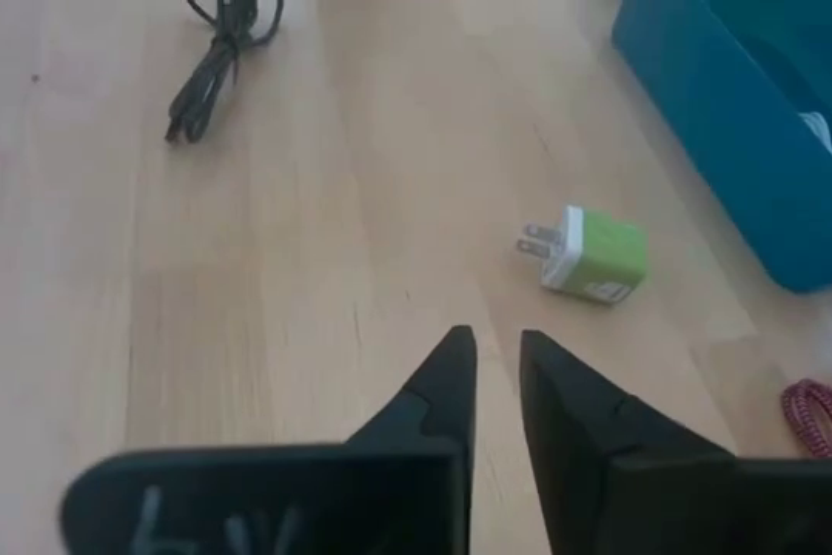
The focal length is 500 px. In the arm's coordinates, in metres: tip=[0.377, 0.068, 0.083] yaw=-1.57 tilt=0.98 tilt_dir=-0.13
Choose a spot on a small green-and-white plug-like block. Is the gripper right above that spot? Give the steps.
Small green-and-white plug-like block: pixel (592, 252)
Spot straight below the gripper: (442, 467)
Gap right in the image ≈ 0.058 m
Gap up in the image ≈ 0.085 m
Image right, in the arm's axes = (cos(yaw), sin(yaw)) = (cos(-1.57), sin(-1.57)) = (0.001, -1.000)
Image up, in the arm's axes = (-sin(yaw), cos(yaw)) = (1.000, 0.001)
Move = gap right · image right + gap up · image up = 0.058 · (0.001, -1.000) + 0.085 · (1.000, 0.001) = (0.085, -0.058) m
Target = tip + move = (0.377, 0.068) + (0.085, -0.058) = (0.462, 0.010) m
Distance to move = √(0.085² + (-0.058)²) = 0.103 m
Lined up (within 0.02 m)? 0.103 ≥ 0.02, so no
